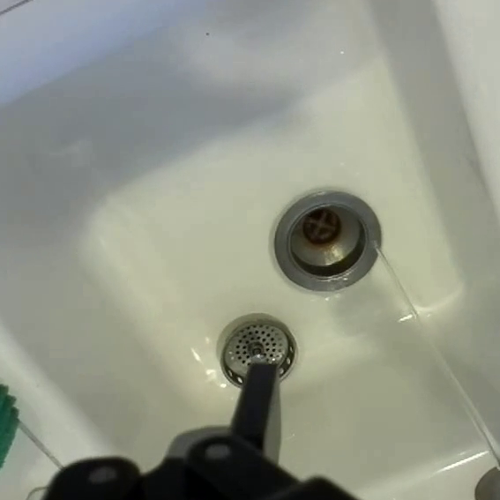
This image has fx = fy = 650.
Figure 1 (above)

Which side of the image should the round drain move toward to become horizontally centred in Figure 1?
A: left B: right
A
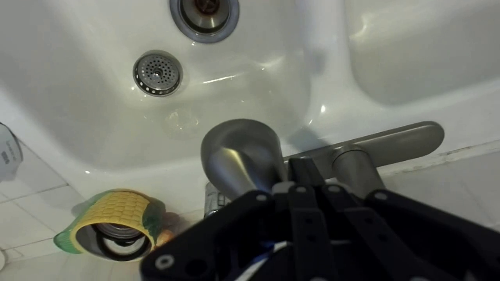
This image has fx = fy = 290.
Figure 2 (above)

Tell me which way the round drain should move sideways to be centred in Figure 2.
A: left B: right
B
